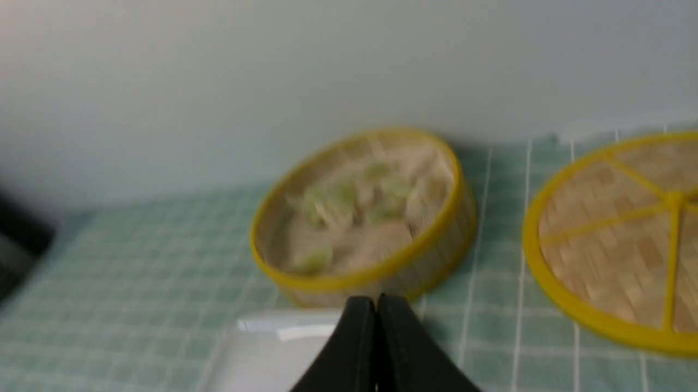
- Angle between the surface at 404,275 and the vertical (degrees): 3°
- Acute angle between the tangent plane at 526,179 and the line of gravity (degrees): 90°
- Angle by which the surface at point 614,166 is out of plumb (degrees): 79°
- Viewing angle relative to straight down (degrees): 54°
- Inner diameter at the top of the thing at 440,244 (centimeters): 24.3 centimeters
